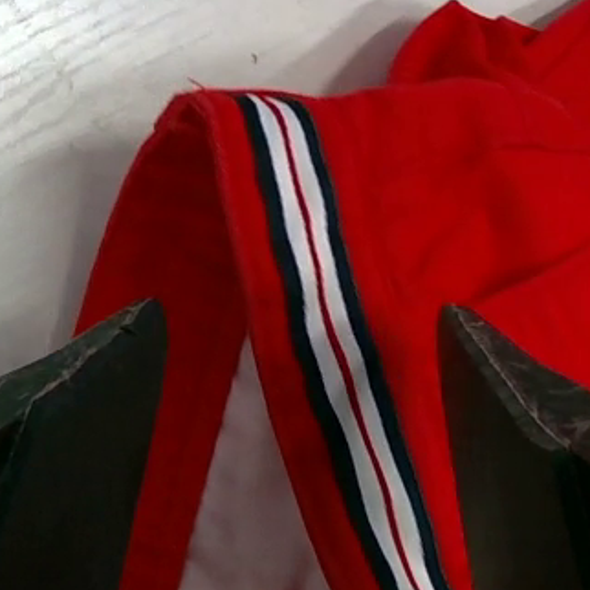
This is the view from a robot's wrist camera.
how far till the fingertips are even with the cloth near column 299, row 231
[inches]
Something like 0.6 inches.
